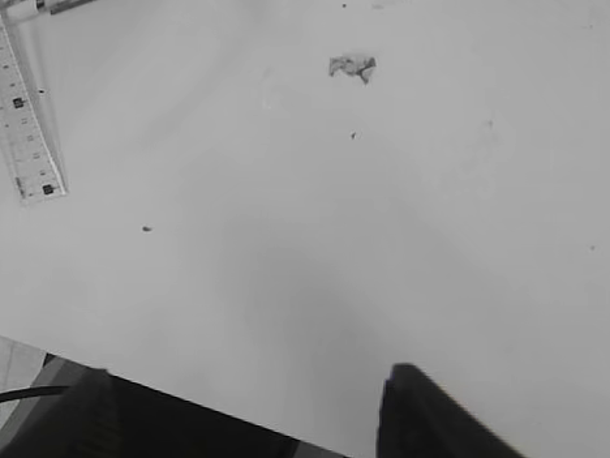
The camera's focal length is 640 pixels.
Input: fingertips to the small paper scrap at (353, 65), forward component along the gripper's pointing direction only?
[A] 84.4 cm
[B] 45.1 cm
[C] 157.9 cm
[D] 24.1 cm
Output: [D]
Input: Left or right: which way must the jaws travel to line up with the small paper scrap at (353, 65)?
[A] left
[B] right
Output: [B]
